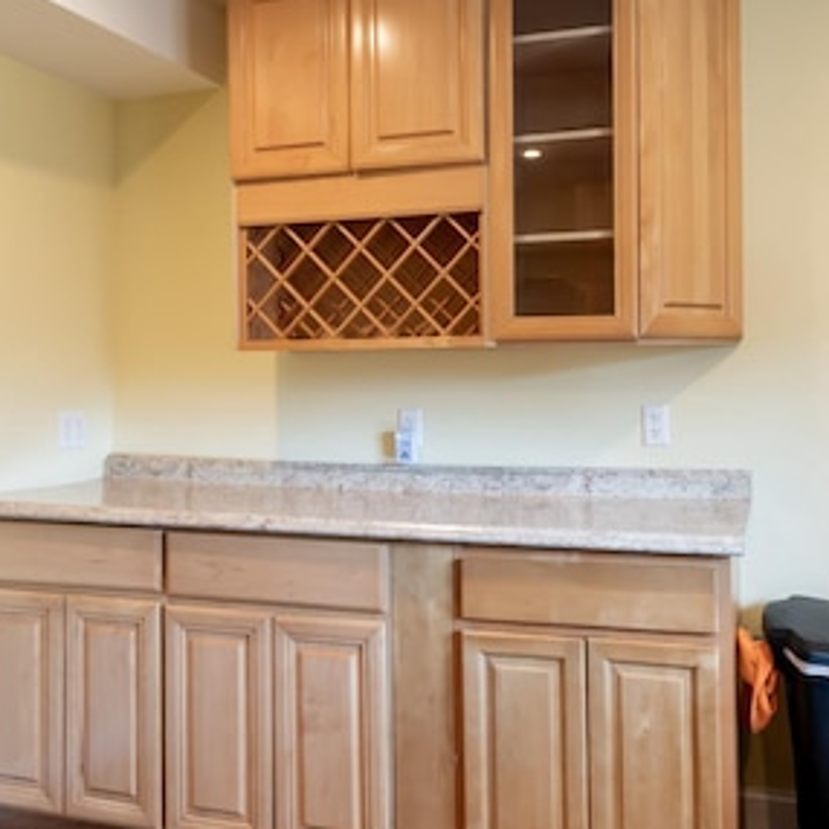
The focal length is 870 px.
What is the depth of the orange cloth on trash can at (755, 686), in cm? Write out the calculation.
Edge pixels: (743, 626), (760, 732)
True size: about 23.8 cm
Size in pixels = sqrt((760 - 743)^2 + (732 - 626)^2) = 107 px
Distance = focal length * true size / size in pixels = 870 * 23.8 / 107 = 193.5 cm
